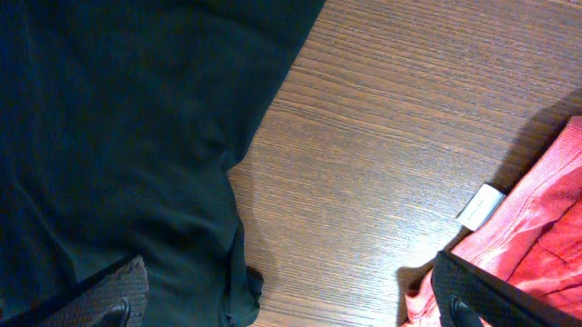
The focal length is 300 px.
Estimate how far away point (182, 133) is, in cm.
19.9
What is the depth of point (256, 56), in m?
0.19
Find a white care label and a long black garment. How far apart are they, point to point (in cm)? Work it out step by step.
White care label: pixel (487, 198), depth ≈ 21.3 cm
Long black garment: pixel (142, 82), depth ≈ 19.5 cm
Gap in the image plane ≈ 25.4 cm
Depth gap = 21.3 - 19.5 = 1.8 cm
Total distance = √(gap in the image plane² + depth gap²) = √(25.4² + 1.8²) = 25.5 cm
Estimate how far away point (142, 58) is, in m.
0.19
